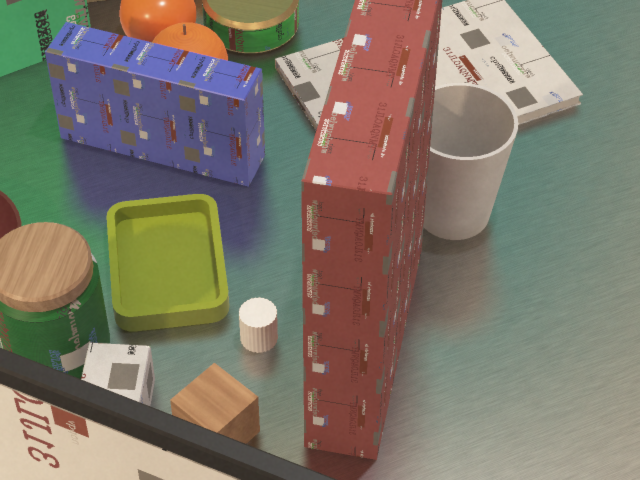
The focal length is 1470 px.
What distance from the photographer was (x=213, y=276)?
3.665 feet

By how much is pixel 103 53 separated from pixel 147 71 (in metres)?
0.041

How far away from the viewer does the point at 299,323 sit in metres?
1.092

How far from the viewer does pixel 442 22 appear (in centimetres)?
129.7

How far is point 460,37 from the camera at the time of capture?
50.55 inches

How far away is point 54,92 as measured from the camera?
1177 mm

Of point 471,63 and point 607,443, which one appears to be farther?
point 471,63

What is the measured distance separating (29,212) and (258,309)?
0.733 ft

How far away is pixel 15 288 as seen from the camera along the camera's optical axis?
0.985m

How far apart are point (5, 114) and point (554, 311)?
0.487 metres

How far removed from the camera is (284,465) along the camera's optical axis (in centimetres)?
45.3

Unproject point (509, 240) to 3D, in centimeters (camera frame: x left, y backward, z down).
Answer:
(-14.8, -114.6, 0.0)

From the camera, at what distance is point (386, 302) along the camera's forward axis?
886 millimetres

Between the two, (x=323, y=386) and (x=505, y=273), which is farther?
(x=505, y=273)

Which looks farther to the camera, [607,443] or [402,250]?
[607,443]

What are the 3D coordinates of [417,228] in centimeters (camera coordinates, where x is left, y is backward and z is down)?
(-7.0, -105.4, -0.8)

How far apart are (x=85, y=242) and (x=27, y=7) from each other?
0.305 meters
